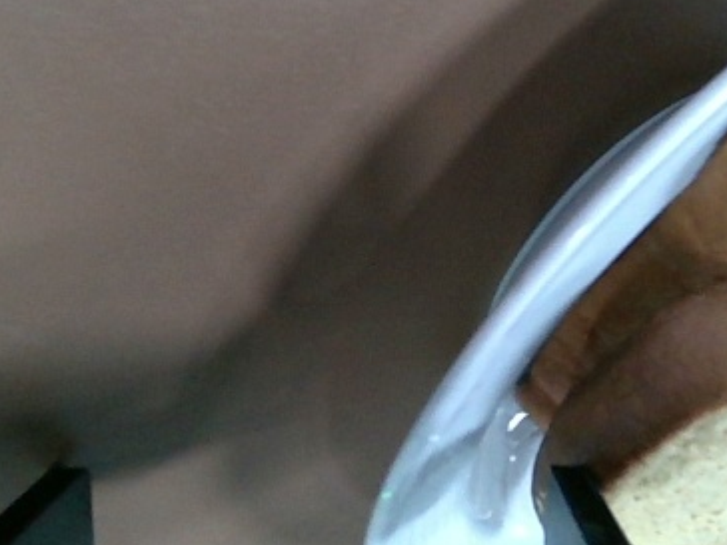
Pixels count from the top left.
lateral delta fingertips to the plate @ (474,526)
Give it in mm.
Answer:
36 millimetres right.
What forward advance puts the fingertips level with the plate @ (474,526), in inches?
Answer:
1.1 inches.
